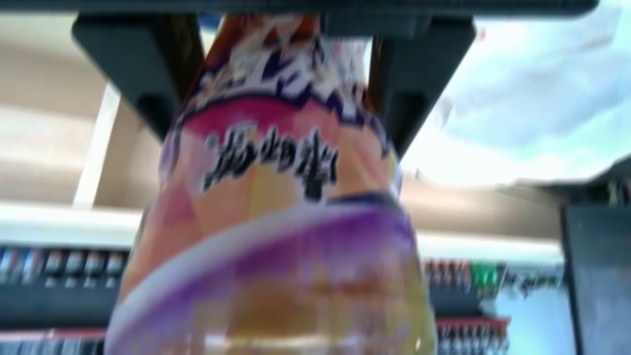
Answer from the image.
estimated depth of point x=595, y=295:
53 cm
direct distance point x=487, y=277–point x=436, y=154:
205 cm
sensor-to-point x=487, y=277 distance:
210 cm
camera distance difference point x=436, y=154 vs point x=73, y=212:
9 cm
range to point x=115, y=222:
34 cm
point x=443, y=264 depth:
203 cm
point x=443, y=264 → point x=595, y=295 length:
157 cm
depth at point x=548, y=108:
39 cm
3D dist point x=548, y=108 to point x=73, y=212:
55 cm
